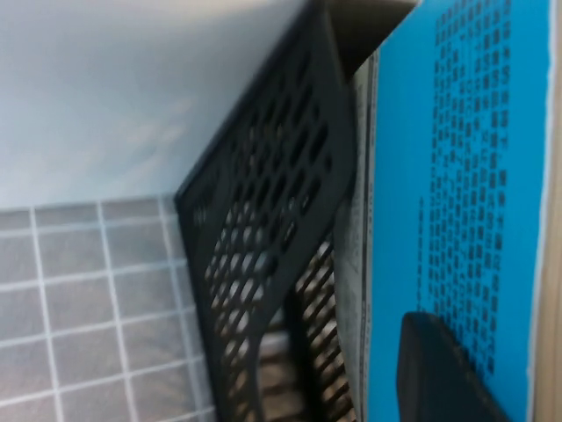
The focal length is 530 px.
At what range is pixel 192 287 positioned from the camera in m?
0.453

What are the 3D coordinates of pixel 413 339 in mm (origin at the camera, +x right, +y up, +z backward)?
(26, -23, -102)

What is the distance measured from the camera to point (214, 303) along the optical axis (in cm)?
41.1

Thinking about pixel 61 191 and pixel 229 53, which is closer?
pixel 229 53

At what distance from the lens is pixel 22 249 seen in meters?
0.419

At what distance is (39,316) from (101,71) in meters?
0.212

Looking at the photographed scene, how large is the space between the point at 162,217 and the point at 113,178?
0.062 meters

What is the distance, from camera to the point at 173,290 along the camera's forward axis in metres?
0.455

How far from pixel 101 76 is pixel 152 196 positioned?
0.629ft

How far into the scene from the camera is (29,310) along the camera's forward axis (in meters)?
0.408

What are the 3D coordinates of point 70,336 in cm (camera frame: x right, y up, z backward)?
(-15.9, -9.1, -41.2)

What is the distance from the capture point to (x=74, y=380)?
1.315ft

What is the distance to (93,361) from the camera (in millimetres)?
411

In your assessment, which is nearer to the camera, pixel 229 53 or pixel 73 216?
pixel 229 53

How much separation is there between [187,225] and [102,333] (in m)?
0.109

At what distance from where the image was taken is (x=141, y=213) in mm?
469

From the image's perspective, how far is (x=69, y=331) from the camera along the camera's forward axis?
41.2 centimetres

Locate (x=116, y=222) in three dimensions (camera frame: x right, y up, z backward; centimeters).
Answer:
(-13.9, -0.4, -45.7)

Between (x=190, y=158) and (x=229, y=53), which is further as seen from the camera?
(x=190, y=158)

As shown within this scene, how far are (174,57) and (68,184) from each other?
0.178 m
